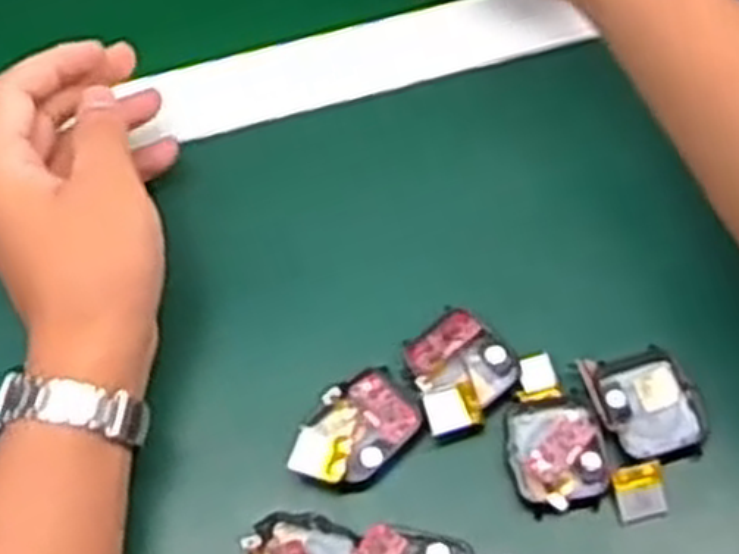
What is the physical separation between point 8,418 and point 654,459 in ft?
0.802

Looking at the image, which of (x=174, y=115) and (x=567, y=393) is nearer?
(x=567, y=393)

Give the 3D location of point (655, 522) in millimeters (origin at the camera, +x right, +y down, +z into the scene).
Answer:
(112, 96, 450)

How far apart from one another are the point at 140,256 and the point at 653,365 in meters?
0.209

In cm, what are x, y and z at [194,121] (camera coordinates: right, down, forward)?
(-7.8, -7.0, 52.7)

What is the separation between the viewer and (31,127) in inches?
18.36

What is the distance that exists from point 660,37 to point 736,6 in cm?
3.0

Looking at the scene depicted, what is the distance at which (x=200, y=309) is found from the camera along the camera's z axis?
0.506 m

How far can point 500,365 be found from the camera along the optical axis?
0.472 metres

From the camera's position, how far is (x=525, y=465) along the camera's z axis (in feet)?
1.484

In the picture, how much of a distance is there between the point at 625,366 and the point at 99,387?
20.8cm

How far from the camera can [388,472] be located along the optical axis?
463 millimetres

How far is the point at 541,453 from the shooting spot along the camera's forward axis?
45.1cm

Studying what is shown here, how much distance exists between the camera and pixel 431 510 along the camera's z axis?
1.506 feet

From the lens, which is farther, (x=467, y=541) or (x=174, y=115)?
(x=174, y=115)

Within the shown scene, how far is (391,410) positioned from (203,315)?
9.7 cm

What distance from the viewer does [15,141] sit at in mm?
451

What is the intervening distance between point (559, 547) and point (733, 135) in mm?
170

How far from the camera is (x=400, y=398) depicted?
0.470 meters

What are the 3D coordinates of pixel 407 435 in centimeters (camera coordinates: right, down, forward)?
(1.5, 6.3, 46.5)

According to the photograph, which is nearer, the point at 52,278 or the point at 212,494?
the point at 52,278
